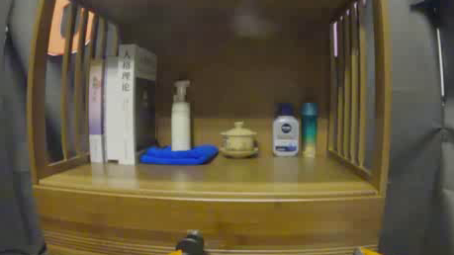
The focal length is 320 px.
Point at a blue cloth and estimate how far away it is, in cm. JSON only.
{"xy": [158, 154], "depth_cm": 62.4}
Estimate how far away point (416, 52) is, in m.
1.037
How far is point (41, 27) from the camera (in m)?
0.397
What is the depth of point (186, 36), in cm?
74.8
